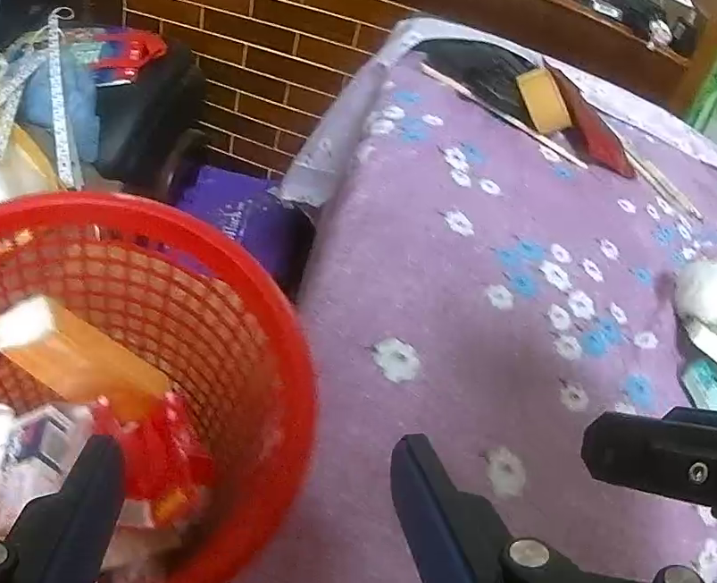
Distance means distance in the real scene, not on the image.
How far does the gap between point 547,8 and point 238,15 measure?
0.549 meters

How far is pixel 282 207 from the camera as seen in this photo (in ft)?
3.580

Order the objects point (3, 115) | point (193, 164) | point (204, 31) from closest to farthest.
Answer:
1. point (3, 115)
2. point (204, 31)
3. point (193, 164)

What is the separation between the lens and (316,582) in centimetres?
19.5

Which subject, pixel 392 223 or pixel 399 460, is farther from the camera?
pixel 392 223

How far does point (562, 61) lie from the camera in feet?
2.751

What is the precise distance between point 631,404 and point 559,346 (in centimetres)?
6.2

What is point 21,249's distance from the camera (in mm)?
242

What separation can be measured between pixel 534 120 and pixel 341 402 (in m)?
0.381

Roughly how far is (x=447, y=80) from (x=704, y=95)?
831 mm

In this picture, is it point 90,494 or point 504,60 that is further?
point 504,60

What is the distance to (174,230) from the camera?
10.06 inches

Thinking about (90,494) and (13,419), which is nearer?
(90,494)

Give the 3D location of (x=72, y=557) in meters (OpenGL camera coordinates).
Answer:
(-0.046, -0.045, -0.075)

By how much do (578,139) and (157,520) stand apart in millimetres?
520

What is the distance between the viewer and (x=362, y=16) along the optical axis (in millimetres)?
853

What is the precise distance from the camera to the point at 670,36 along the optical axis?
74.1 cm

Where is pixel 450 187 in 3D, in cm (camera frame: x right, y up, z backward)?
(7.0, 7.7, -40.4)

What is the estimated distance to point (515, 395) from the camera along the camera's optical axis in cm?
29.3

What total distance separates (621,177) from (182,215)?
47.4 cm

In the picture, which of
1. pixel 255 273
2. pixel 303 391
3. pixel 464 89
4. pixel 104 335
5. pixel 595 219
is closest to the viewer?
pixel 303 391

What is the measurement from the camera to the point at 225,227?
1.015m

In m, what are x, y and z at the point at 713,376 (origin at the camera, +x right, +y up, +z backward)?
(0.261, -0.058, -0.333)
